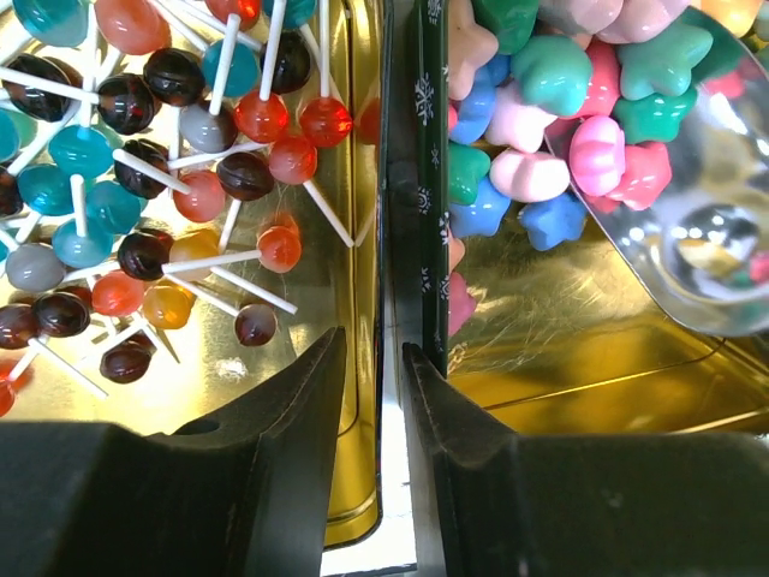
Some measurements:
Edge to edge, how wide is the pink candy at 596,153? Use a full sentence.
A gripper closing on the pink candy at 596,153 needs an opening of about 0.016 m.
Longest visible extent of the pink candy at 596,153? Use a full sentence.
At full length, the pink candy at 596,153 measures close to 0.023 m.
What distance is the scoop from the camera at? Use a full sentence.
The scoop lies at roughly 0.154 m from the camera.
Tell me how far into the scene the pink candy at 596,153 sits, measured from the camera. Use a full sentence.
Measured from the camera, the pink candy at 596,153 is 0.139 m away.
